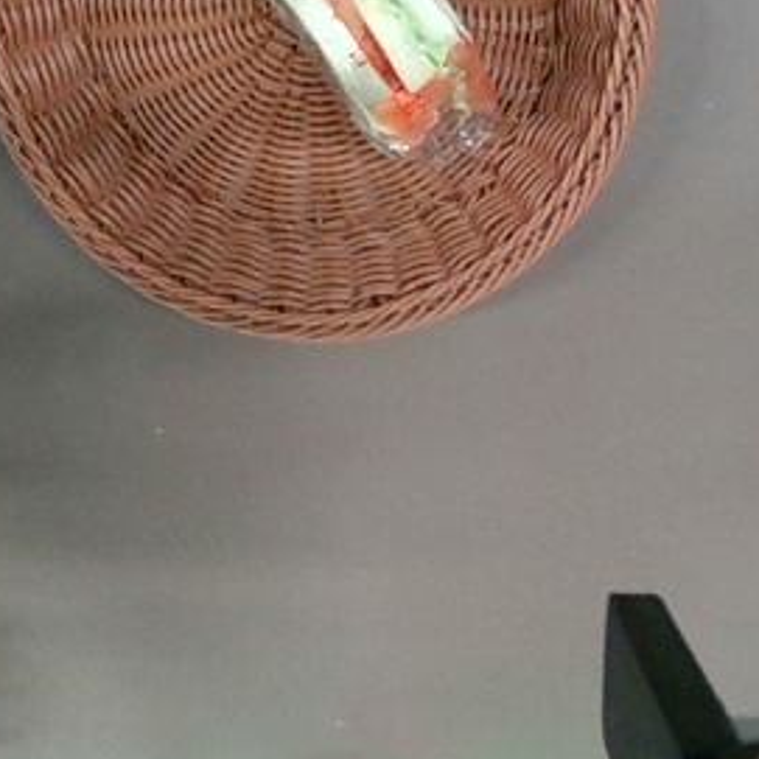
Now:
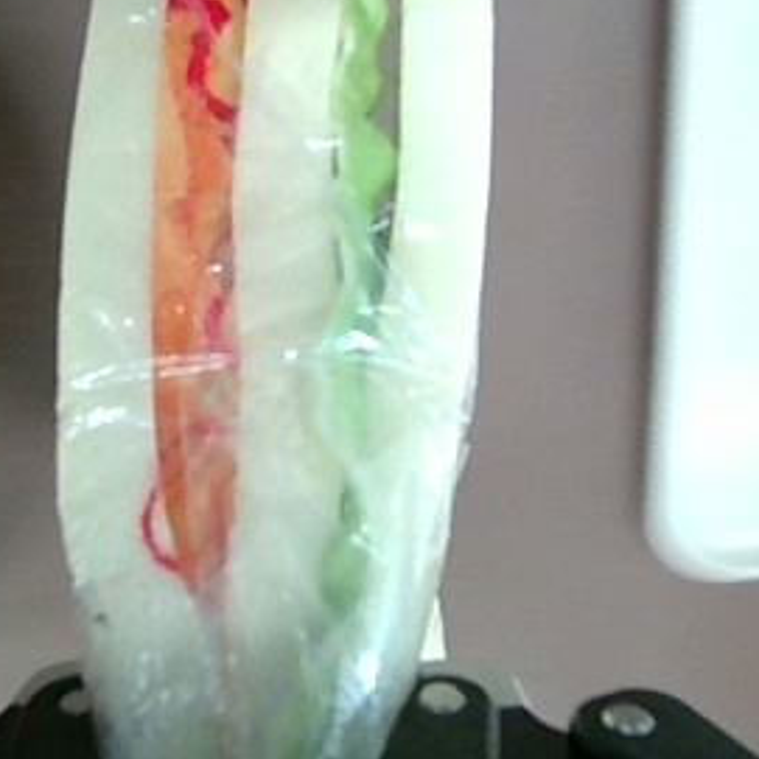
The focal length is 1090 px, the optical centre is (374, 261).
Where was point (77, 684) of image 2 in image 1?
on the gripper
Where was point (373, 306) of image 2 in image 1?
out of view
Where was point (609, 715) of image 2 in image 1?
on the gripper
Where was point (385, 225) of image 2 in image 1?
out of view
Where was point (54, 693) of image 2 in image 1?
on the gripper
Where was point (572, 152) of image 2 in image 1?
out of view
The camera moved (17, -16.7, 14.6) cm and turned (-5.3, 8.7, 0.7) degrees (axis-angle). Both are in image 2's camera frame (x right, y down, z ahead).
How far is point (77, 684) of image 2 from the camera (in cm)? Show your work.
Same point in image 1: it moves with the camera, so can't triangulate
Depth by eye ≈ 11.7 cm
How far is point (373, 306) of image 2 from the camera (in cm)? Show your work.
Same point in image 1: out of view, so can't triangulate
Depth by eye ≈ 11.2 cm
